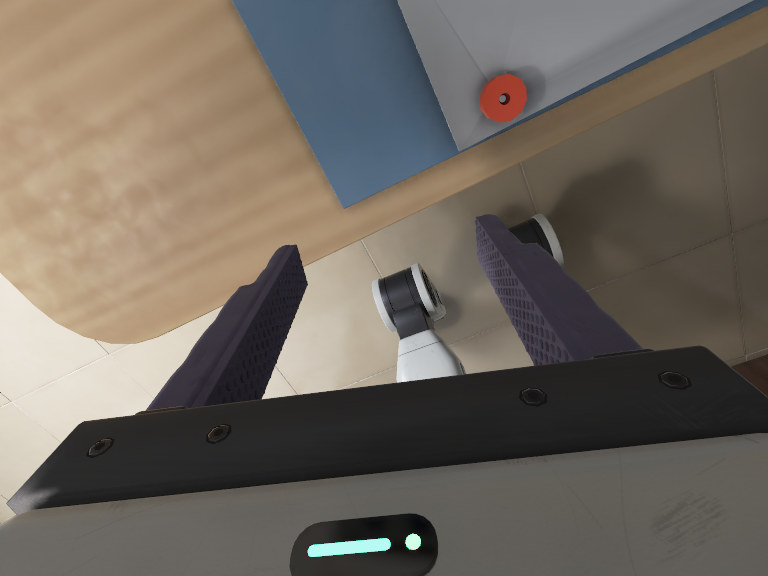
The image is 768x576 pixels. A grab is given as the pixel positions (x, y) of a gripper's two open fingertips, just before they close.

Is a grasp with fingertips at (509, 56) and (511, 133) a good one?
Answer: Yes

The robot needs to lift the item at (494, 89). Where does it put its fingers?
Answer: [[491, 138], [508, 53]]

